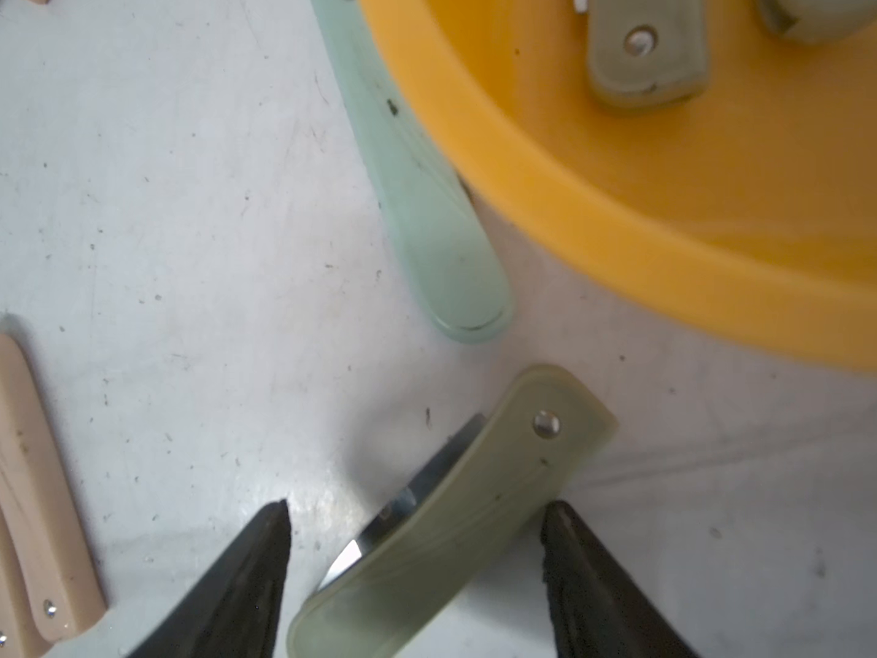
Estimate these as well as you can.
<question>Estimate the left/right move needed to align the gripper with the olive-grey knife at (455,513).</question>
<answer>Right: 0.8 cm.</answer>
<question>What's the camera depth reading for the olive-grey knife at (455,513)?</question>
<answer>~8.9 cm.</answer>
